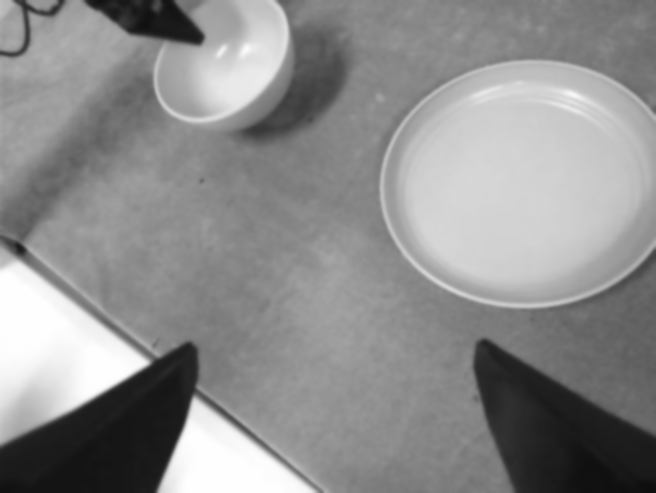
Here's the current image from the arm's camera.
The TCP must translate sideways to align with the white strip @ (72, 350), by 10 inches to the left.
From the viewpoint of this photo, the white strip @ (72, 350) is 17 inches away.
